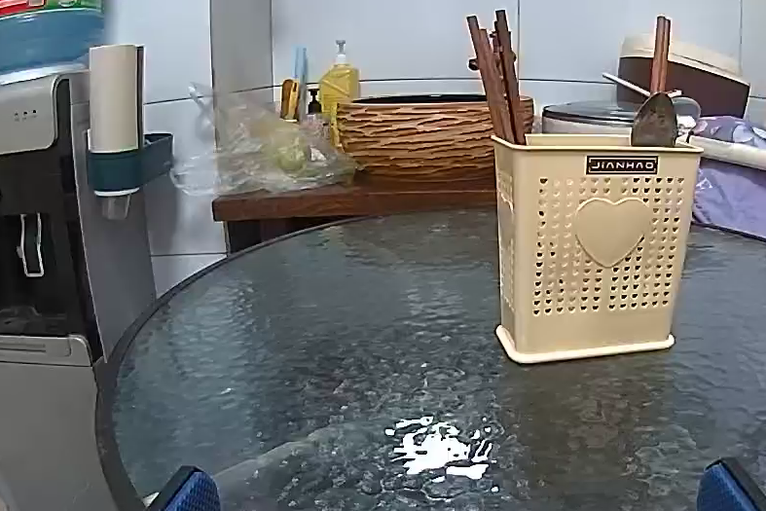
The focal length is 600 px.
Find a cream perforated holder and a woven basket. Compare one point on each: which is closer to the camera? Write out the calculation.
Cream perforated holder: at (595, 212), depth ≈ 39.5 cm
Woven basket: at (416, 137), depth ≈ 100.0 cm
Depths: 39.5 < 100.0
Answer: cream perforated holder
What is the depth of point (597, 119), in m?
1.001
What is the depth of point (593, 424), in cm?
36.0
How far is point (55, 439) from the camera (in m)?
0.881
